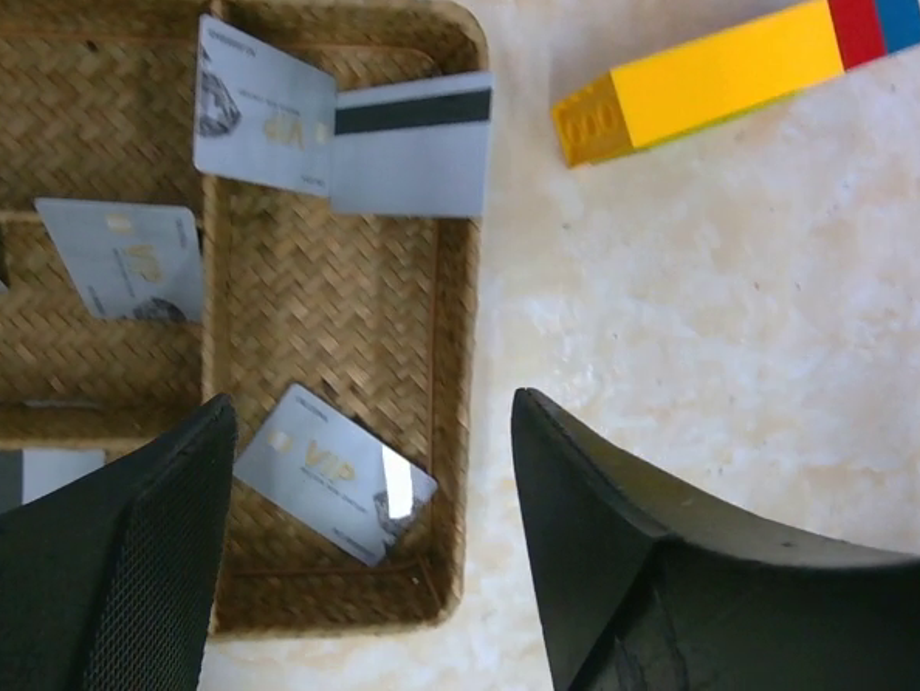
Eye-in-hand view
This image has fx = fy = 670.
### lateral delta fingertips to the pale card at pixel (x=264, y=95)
left 45 millimetres

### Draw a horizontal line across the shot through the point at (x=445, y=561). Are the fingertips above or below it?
above

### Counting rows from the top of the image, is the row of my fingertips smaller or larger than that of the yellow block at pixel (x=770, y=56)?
larger

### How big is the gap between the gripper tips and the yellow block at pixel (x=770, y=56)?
approx. 231 millimetres

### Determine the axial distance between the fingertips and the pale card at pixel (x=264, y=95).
approx. 155 millimetres

